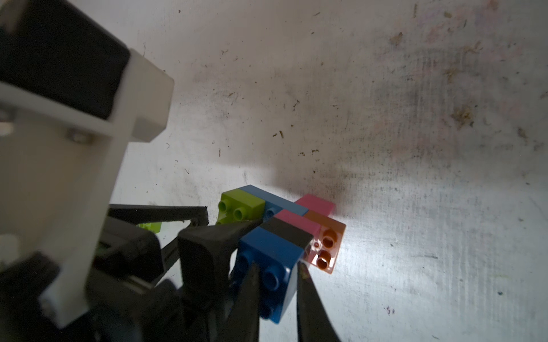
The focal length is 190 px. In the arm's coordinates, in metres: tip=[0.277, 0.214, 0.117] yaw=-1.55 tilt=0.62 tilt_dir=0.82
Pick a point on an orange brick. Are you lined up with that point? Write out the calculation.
Orange brick: pixel (326, 243)
Where the gripper would land, going straight down: (279, 276)
Offset right in the image: about 0.008 m
Offset up in the image: about -0.005 m (as if seen from straight overhead; perspective puts the point's pixel above the landing spot)
Image right, in the arm's axes = (cos(yaw), sin(yaw)) = (cos(-1.55), sin(-1.55)) = (0.021, -1.000)
Image up, in the arm's axes = (-sin(yaw), cos(yaw)) = (1.000, 0.021)
Move = offset right * image right + offset up * image up = 0.008 * (0.021, -1.000) + (-0.005) * (1.000, 0.021) = (-0.005, -0.008) m
Target = tip + move = (0.277, 0.214) + (-0.005, -0.008) = (0.272, 0.206) m
Length of the move = sqrt((-0.005)^2 + (-0.008)^2) = 0.009 m
Lined up (within 0.02 m)? 0.009 < 0.02, so yes
